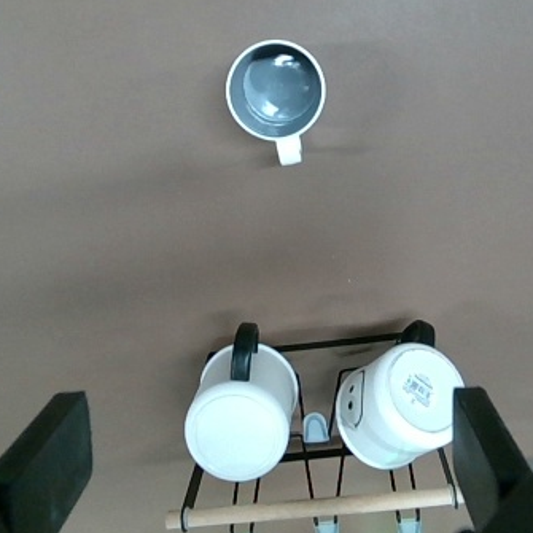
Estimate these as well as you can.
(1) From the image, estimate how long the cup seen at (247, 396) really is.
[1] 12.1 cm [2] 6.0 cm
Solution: 1
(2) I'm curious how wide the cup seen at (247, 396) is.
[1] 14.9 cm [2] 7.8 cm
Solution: 2
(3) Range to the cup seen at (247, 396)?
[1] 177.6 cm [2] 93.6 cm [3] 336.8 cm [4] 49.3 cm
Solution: 4
